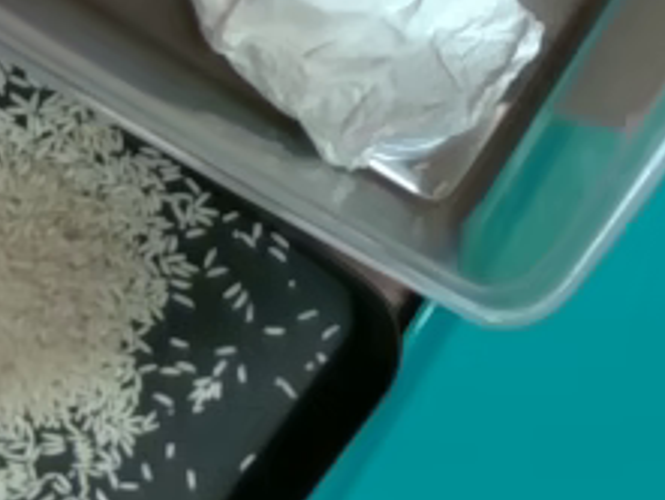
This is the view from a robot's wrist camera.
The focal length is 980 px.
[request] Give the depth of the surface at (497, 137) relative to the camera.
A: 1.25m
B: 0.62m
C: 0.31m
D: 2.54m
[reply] C
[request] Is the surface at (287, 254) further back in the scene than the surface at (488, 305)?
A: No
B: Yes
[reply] B
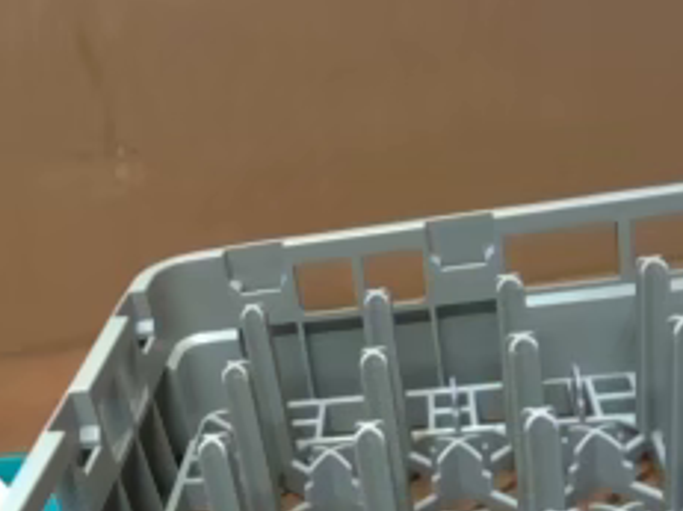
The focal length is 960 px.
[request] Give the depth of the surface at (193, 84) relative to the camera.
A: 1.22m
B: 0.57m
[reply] B
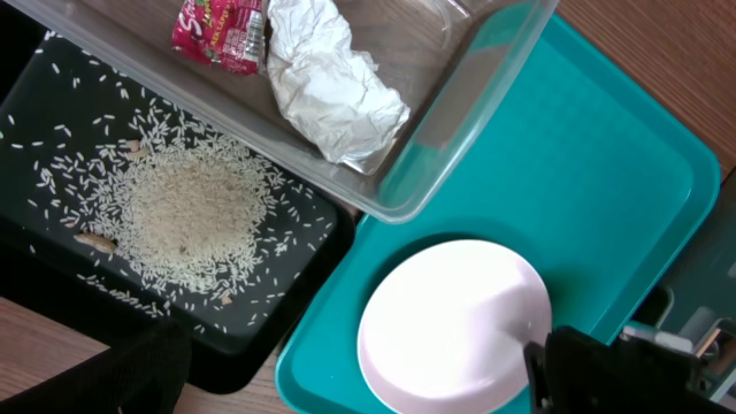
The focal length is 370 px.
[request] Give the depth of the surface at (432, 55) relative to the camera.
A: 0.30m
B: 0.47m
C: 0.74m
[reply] A
